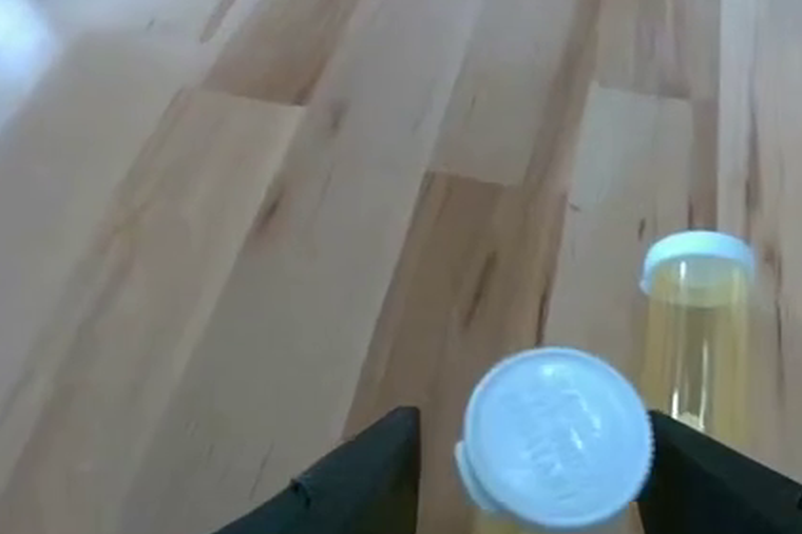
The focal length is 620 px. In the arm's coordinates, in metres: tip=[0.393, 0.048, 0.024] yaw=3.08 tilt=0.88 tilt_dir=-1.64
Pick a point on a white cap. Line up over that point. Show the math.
White cap: at (555, 441)
Where the gripper would land: (538, 439)
Gap right in the image ≈ 0.000 m
Gap up in the image ≈ -0.010 m
Image right, in the arm's axes = (cos(yaw), sin(yaw)) = (cos(3.08), sin(3.08)) = (-0.998, 0.062)
Image up, in the arm's axes = (-sin(yaw), cos(yaw)) = (-0.062, -0.998)
Move = gap right × image right + gap up × image up = 0.000 × (-0.998, 0.062) + (-0.010) × (-0.062, -0.998) = (0.001, 0.010) m
New position = tip + move = (0.393, 0.048) + (0.001, 0.010) = (0.394, 0.058) m
Distance to move = √(0.001² + 0.010²) = 0.010 m
Lined up before moving (within 0.02 m)? 0.010 < 0.02, so yes
